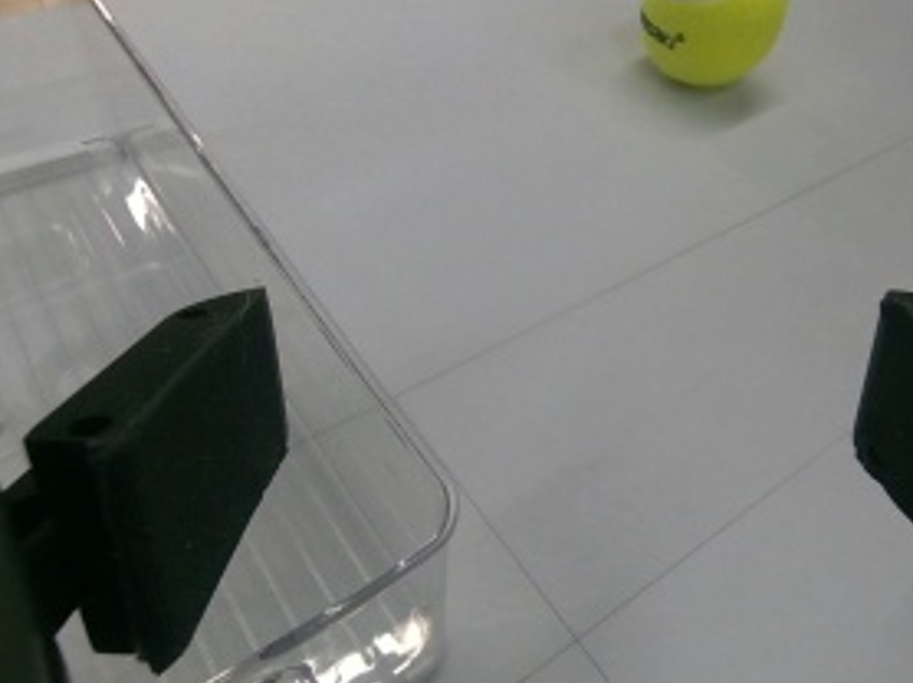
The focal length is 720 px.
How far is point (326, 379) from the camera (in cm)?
22.5
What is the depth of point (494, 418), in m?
0.223
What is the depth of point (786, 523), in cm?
21.0
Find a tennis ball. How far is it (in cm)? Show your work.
Pixel: (707, 34)
Endpoints: (645, 41), (773, 41)
Size in the image = 773 - 645 = 128 px
Actual size ≈ 5.7 cm
Distance = focal length × actual size / size in the image = 720 × 5.7 / 128 = 32.1 cm
